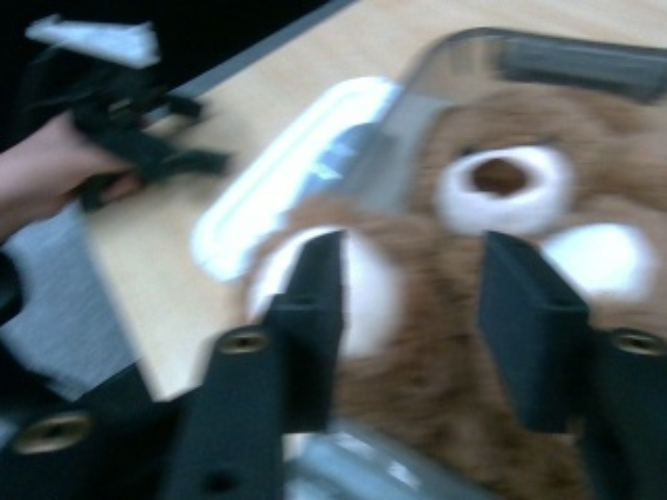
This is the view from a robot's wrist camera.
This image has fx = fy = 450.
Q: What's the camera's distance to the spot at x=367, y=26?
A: It's roughly 0.507 metres from the lens.
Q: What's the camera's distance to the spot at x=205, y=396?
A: It's roughly 0.062 metres from the lens.
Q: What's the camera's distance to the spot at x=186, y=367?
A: It's roughly 0.328 metres from the lens.
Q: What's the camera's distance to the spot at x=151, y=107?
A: It's roughly 0.442 metres from the lens.
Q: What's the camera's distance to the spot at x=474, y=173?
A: It's roughly 0.223 metres from the lens.
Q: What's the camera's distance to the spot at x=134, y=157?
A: It's roughly 0.374 metres from the lens.
